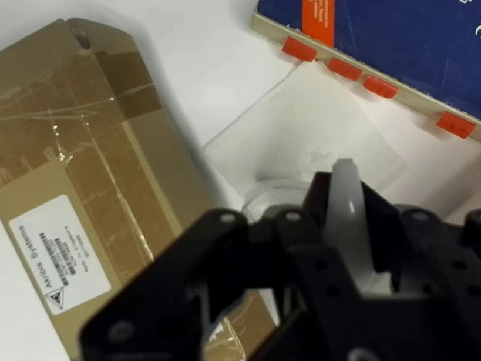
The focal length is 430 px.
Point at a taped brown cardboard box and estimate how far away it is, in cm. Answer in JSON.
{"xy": [67, 137], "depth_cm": 29.9}
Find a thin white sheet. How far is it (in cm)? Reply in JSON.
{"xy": [299, 119], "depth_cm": 36.2}
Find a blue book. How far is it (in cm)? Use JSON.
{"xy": [420, 32], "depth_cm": 32.2}
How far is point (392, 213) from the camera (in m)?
0.13
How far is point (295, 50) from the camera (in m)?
0.34
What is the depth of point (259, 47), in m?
0.36
